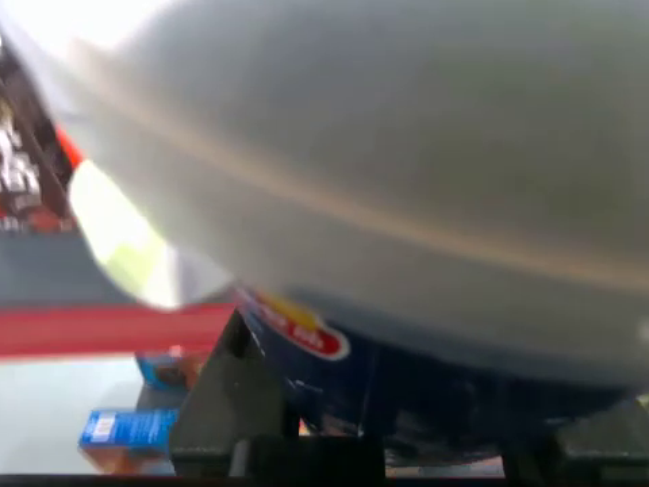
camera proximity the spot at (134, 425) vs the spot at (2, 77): The spot at (2, 77)
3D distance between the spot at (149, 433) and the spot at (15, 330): 305 millimeters
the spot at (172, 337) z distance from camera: 337 millimeters
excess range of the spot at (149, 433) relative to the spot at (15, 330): 246 millimeters
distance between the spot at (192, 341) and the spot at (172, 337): 15 millimeters
